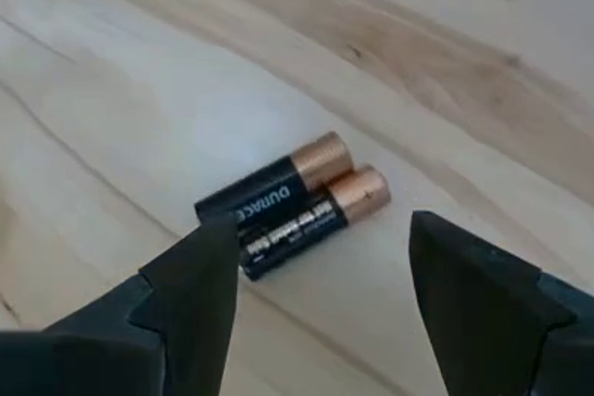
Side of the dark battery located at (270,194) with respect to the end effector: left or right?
left
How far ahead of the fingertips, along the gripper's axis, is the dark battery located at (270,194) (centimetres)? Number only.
3
